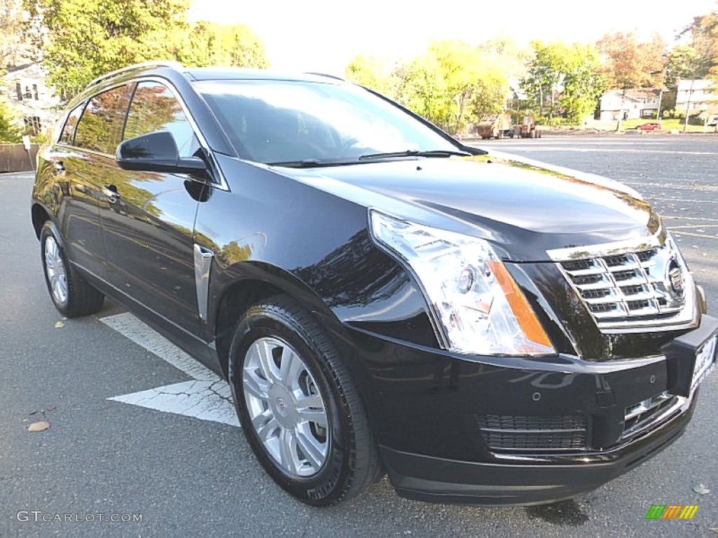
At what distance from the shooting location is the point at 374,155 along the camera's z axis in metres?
2.88

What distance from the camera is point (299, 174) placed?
7.41 feet

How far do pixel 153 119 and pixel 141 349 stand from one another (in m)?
1.54

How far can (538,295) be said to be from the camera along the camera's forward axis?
1695 millimetres

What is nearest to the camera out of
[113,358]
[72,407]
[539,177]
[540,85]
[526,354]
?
[526,354]

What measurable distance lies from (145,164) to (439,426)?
5.74ft

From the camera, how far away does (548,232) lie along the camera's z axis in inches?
71.7

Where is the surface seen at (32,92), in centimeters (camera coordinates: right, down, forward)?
(-2340, -1264, 4053)

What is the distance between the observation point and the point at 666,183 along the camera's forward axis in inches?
477

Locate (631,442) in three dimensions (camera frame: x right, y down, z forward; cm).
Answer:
(87, 55, 181)

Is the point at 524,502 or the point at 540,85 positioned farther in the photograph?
the point at 540,85

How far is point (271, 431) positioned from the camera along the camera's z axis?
7.57 feet

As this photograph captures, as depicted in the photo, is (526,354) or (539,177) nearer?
(526,354)

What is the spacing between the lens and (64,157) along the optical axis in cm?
405

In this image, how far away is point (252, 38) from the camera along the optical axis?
76438 millimetres

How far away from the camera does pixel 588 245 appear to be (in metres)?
1.82

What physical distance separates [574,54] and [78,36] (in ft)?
191

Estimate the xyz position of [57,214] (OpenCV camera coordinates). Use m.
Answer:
(-2.17, -0.40, 4.07)

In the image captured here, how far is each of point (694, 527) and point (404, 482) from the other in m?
1.13

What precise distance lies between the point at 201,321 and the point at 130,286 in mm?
851

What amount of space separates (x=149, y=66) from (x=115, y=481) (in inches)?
91.9

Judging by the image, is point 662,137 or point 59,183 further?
point 662,137

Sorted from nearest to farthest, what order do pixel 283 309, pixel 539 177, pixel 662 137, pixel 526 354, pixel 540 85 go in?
pixel 526 354, pixel 283 309, pixel 539 177, pixel 662 137, pixel 540 85
